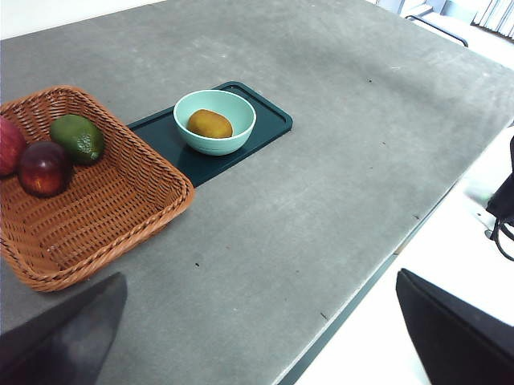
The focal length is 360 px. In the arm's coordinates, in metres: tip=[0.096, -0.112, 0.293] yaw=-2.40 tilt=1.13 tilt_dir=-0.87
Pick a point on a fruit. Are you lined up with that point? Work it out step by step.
Fruit: at (74, 131)
Going straight down, the gripper lands: below the image
Gap right in the image ≈ -0.226 m
Gap up in the image ≈ 0.319 m
Image right, in the arm's axes = (cos(yaw), sin(yaw)) = (cos(-2.40), sin(-2.40)) = (-0.737, -0.675)
Image up, in the arm's axes = (-sin(yaw), cos(yaw)) = (0.675, -0.737)
Move = gap right × image right + gap up × image up = -0.226 × (-0.737, -0.675) + 0.319 × (0.675, -0.737) = (0.382, -0.083) m
Goal = tip + move = (0.096, -0.112) + (0.382, -0.083) = (0.478, -0.195) m
Distance to move = √(0.382² + (-0.083)²) = 0.391 m
Lined up (within 0.02 m)? 0.391 ≥ 0.02, so no
